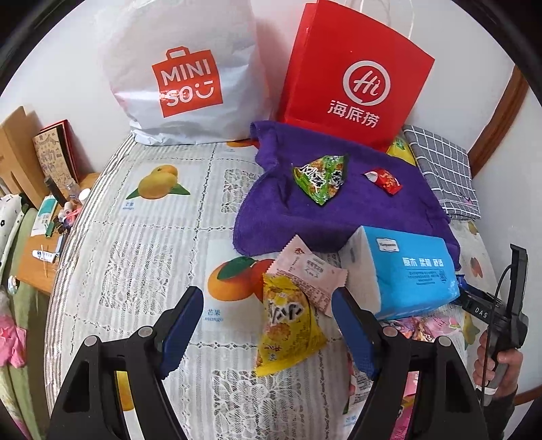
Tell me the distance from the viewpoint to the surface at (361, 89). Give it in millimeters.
248 millimeters
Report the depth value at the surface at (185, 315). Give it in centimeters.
8.6 centimeters
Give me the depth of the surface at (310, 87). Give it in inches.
10.1 inches
